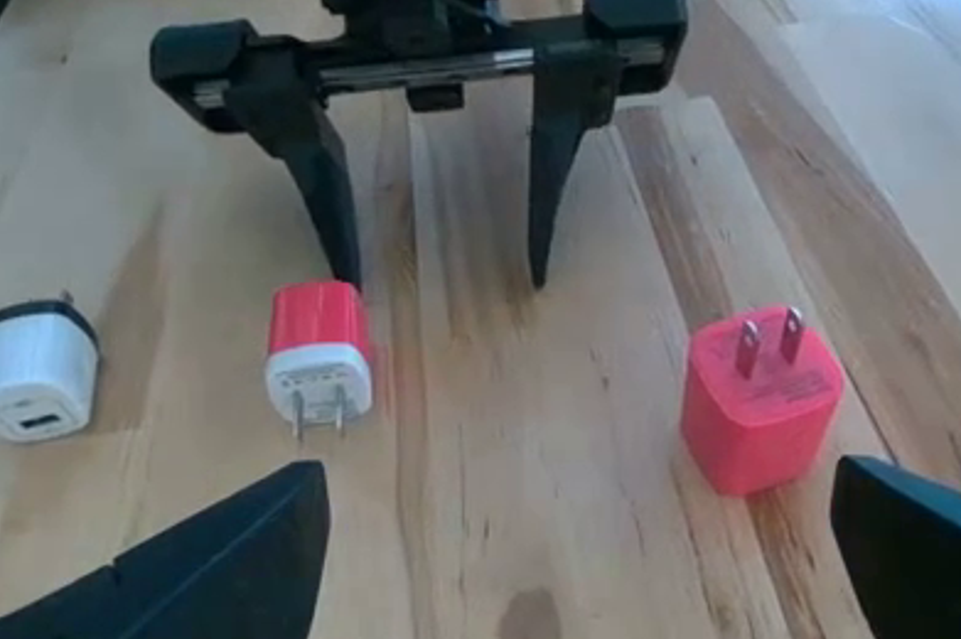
Input: If this photo were mirrored by mistake, on which side of the red adapter at (760, 401) would the white adapter at (33, 387) appear, right or left?
A) left B) right
Output: B
Input: Hooking the white adapter at (33, 387) and towing it leftward across the picture would take it which way, away from the centre or toward the centre?
A) toward the centre B) away from the centre
Output: B
Input: Does the red adapter at (760, 401) fall inside the right half of the frame?
A) no B) yes
Output: B
